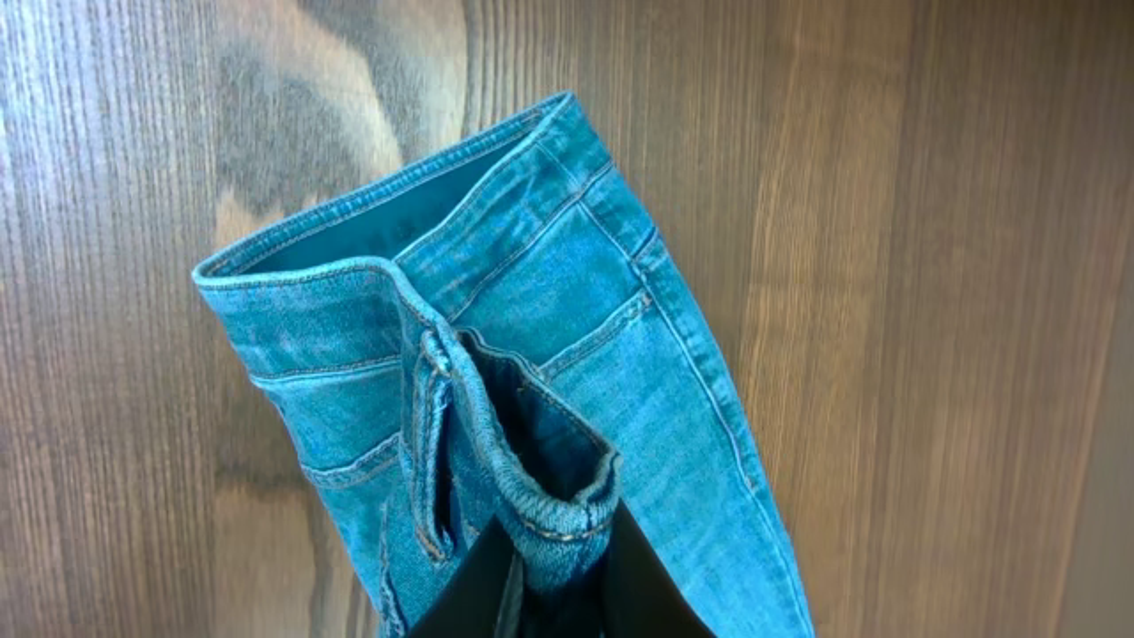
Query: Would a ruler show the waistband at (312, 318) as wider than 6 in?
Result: No
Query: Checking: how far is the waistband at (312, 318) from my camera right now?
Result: About 233 mm from the camera.
